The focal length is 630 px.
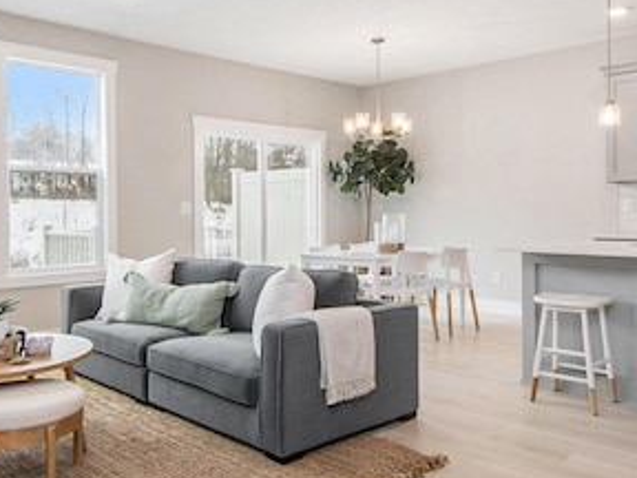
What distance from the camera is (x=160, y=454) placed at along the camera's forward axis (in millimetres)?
3076

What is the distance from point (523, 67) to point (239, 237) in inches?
144

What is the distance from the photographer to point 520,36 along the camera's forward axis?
6.10 metres

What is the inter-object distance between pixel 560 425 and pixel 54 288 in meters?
4.14

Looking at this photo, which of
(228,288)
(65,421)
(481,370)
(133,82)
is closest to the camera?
(65,421)

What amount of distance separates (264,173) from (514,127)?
9.40ft

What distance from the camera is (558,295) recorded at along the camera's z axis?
13.4 feet

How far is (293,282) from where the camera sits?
332cm

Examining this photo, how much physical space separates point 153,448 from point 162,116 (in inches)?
152

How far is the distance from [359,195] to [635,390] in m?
4.74

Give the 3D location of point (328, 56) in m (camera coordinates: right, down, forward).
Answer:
(0.09, -1.99, 6.72)

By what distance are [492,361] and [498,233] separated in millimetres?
2537

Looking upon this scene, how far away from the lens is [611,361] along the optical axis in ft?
13.2

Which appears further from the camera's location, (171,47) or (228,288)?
(171,47)

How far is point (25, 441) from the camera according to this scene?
2.57m

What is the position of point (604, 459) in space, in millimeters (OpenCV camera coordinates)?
(1358, 1040, 3177)

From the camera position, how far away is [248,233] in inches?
287

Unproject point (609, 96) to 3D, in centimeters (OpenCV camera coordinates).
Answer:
(275, -137, 607)

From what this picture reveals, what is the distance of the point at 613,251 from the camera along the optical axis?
3788mm

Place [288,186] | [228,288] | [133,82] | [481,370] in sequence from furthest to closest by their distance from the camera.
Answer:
[288,186] → [133,82] → [481,370] → [228,288]

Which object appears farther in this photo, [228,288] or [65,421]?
[228,288]

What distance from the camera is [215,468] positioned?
2938 millimetres
